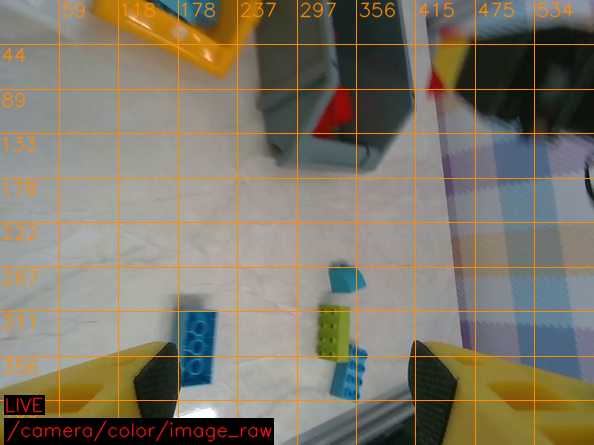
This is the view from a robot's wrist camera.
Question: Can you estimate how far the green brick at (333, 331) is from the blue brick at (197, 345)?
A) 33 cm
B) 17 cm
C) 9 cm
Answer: B

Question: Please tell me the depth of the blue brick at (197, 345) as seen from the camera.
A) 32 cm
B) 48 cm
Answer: A

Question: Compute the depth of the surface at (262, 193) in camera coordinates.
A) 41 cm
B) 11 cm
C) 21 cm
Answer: A

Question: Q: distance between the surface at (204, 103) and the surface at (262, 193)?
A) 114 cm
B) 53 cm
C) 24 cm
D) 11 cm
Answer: D

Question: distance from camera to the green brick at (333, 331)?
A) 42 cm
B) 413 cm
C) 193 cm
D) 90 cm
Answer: A

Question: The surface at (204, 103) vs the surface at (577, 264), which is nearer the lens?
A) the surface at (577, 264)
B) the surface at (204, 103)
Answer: B

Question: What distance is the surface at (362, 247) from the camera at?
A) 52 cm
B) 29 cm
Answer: A

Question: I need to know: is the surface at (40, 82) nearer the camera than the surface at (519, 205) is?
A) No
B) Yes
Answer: B

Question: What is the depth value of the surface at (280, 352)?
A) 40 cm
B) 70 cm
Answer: A

